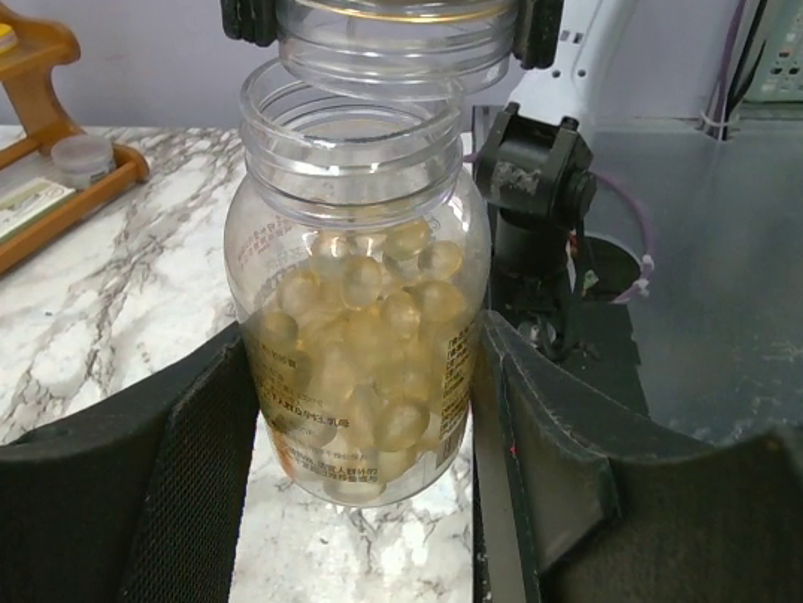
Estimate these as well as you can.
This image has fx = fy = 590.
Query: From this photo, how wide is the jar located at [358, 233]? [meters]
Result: 0.048 metres.
